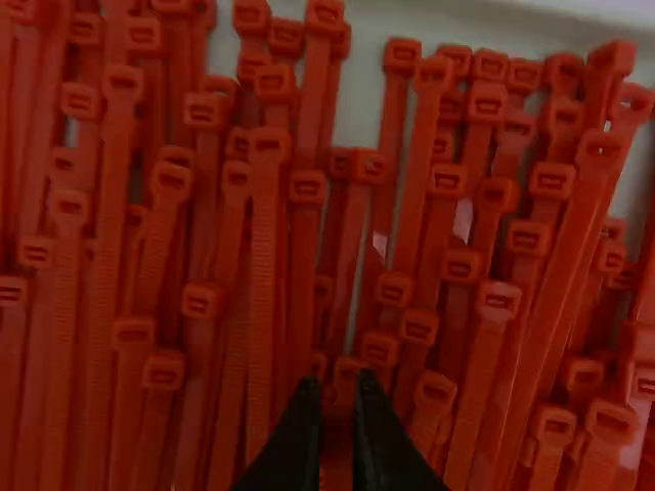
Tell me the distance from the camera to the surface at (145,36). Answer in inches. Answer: 3.9
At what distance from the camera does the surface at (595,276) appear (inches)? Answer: 3.9
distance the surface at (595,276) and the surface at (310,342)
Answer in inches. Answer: 2.9
